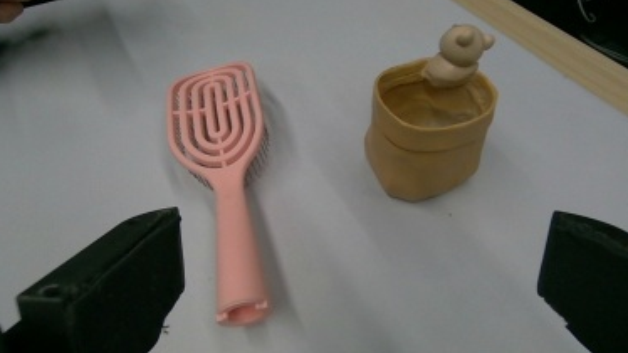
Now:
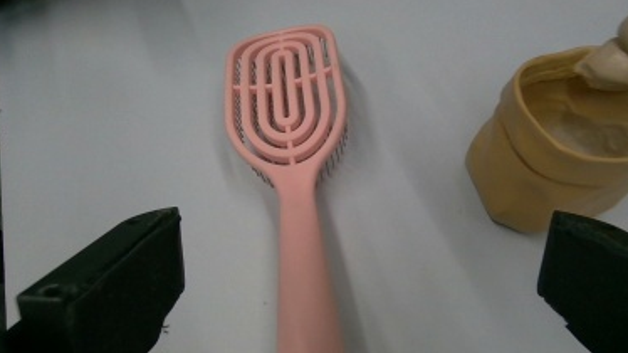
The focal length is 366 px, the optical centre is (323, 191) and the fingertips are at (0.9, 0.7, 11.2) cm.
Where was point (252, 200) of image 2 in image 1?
[196, 201]
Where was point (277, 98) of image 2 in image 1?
[210, 118]
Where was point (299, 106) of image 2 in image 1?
[227, 122]
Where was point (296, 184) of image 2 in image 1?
[228, 181]
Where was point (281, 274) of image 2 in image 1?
[218, 248]
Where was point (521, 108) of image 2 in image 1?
[379, 102]
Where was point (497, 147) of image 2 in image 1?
[376, 136]
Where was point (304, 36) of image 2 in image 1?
[230, 70]
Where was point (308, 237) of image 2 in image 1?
[238, 218]
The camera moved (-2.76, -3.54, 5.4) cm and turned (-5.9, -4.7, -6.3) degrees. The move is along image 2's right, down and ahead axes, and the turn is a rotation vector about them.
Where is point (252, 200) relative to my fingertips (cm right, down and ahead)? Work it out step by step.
Same point in image 1: (196, 201)
Lens distortion: small
Corrected for the turn = (196, 201) rotated by (5.9, 4.7, 6.3) degrees = (230, 151)
Parallax in y = 151 - 200 = -49 px
Pixels from centre = 151 - 191 = -40 px
Depth = (focal length * move down - pixels from centre * move ahead) / parallax = (366 * (-3.54) - (-40) * 5.4) / (-49) = (-1295.64 - (-216)) / (-49) = -1079.64 / (-49) = 22.0 cm
Right of the camera = (x - centre x) * depth / focal length = (252 - 323) * 22.0 / 366 = -4.3 cm
Down from the camera = (y - centre y) * depth / focal length = (200 - 191) * 22.0 / 366 = 0.5 cm
From the fingertips = (right, down, depth) - fingertips = (-4.3, 0.5, 22.0) - (0.9, 0.7, 11.2) = (-5.2, -0.2, 10.8) cm
Between the fingers? no
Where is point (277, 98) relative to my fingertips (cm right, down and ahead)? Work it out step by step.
Same point in image 1: (210, 118)
Lens distortion: small
Corrected for the turn = (210, 118) rotated by (5.9, 4.7, 6.3) degrees = (250, 69)
Parallax in y = 69 - 98 = -29 px
Pixels from centre = 69 - 191 = -122 px
Depth = (focal length * move down - pixels from centre * move ahead) / parallax = (366 * (-3.54) - (-122) * 5.4) / (-29) = (-1295.64 - (-658.8)) / (-29) = -636.84 / (-29) = 22.0 cm
Right of the camera = (x - centre x) * depth / focal length = (277 - 323) * 22.0 / 366 = -2.8 cm
Down from the camera = (y - centre y) * depth / focal length = (98 - 191) * 22.0 / 366 = -5.6 cm
From the fingertips = (right, down, depth) - fingertips = (-2.8, -5.6, 22.0) - (0.9, 0.7, 11.2) = (-3.7, -6.3, 10.8) cm
Between the fingers? no
